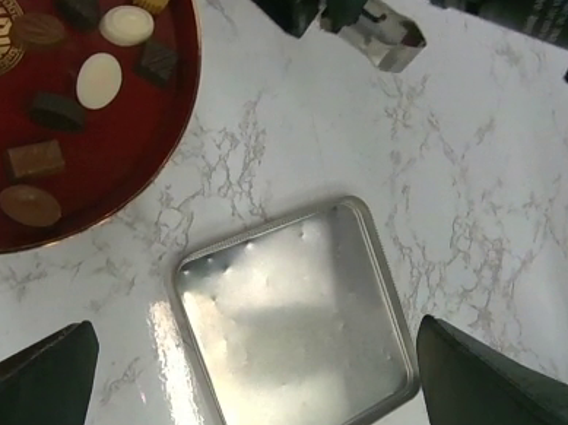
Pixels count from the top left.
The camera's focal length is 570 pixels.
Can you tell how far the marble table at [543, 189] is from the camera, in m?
0.608

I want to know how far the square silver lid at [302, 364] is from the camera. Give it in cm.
46.1

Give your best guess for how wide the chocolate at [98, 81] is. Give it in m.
0.030

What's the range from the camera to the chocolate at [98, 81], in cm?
38.3

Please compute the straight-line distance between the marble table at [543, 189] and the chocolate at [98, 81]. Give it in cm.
47.1

